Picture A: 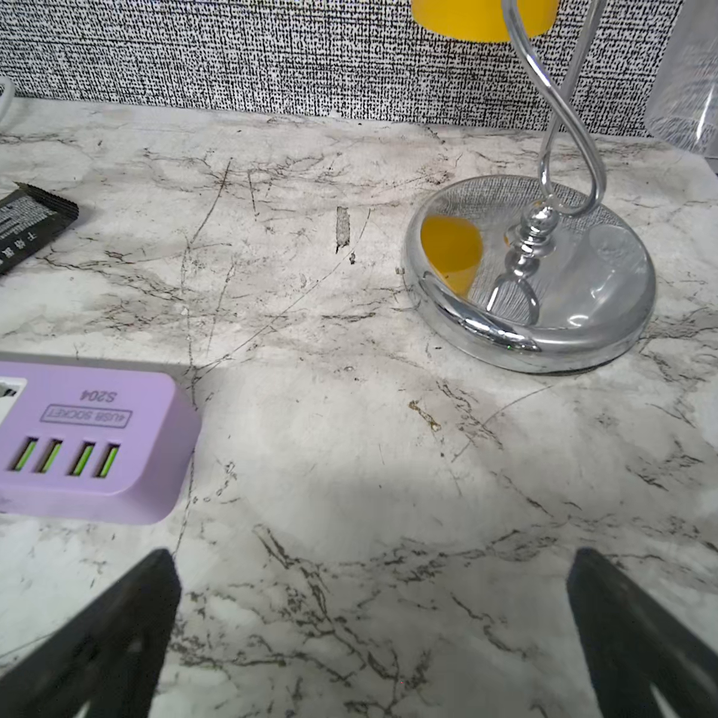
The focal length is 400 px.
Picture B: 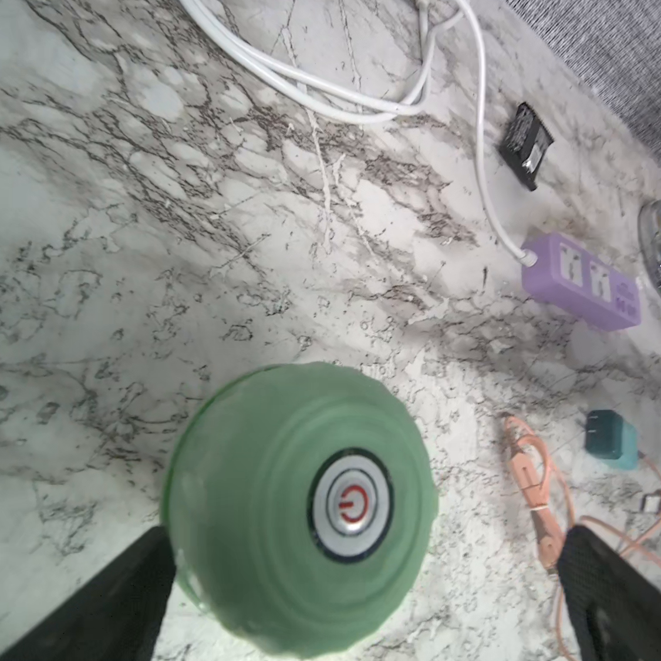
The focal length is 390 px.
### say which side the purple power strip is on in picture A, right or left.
left

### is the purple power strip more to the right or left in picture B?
right

